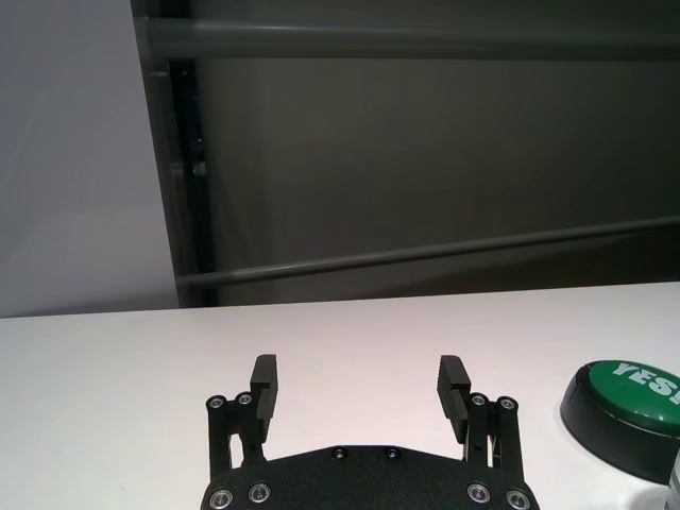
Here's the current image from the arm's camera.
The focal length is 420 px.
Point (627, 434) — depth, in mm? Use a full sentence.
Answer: From the viewpoint of this photo, point (627, 434) is 231 mm away.
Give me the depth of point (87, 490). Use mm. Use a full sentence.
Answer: Point (87, 490) sits 226 mm from the camera.
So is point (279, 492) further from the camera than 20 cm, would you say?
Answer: No
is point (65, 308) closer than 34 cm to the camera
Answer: No
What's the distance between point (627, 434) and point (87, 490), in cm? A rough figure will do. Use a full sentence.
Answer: The vector from point (627, 434) to point (87, 490) has a length of 30 cm.
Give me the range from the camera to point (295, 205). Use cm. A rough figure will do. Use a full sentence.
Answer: Looking through the camera, point (295, 205) is about 84 cm away.
